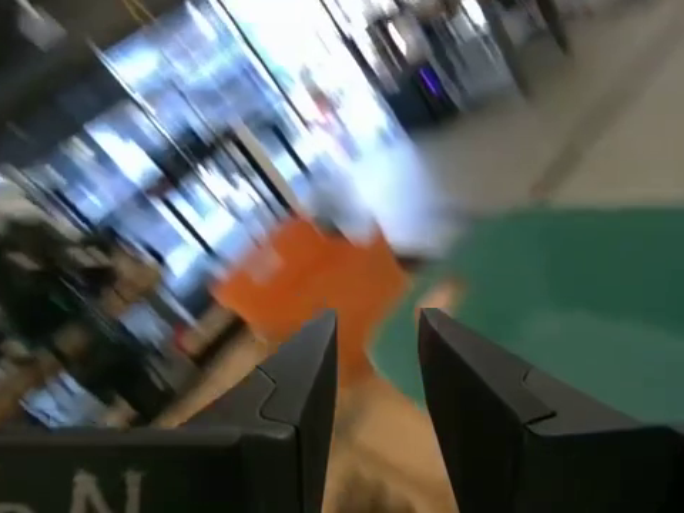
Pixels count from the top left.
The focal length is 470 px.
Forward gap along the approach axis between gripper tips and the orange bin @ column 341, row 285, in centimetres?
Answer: 34.9
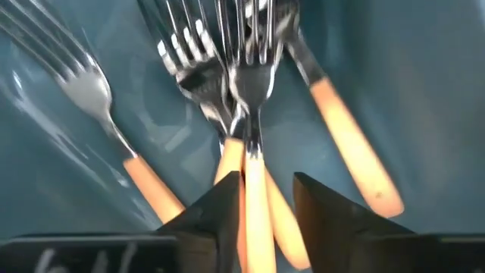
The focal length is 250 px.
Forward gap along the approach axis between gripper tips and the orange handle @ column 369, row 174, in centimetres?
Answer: 3.2
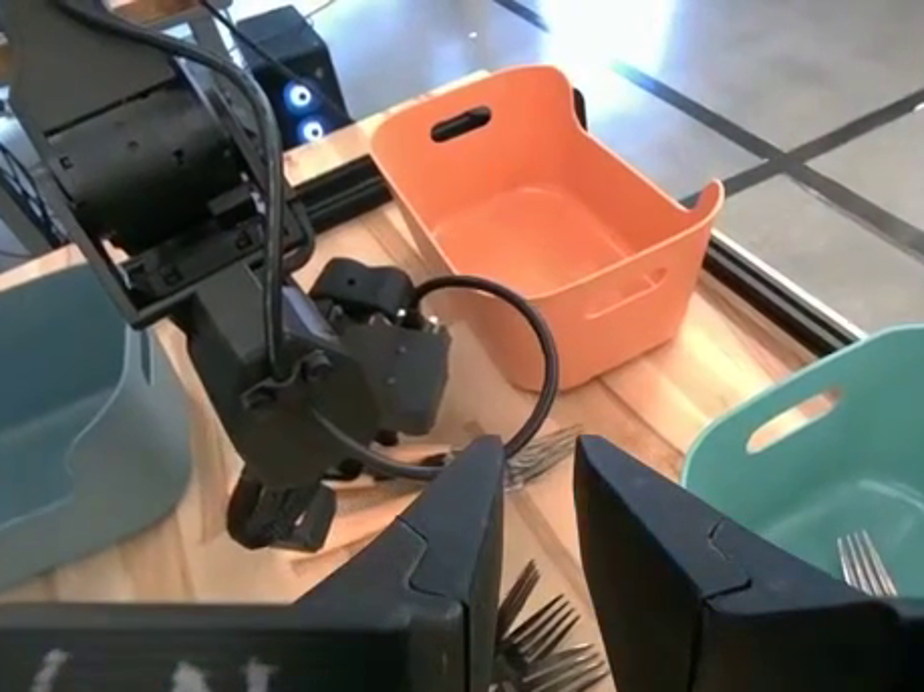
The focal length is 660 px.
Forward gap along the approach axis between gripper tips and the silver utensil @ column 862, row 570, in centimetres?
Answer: 19.8
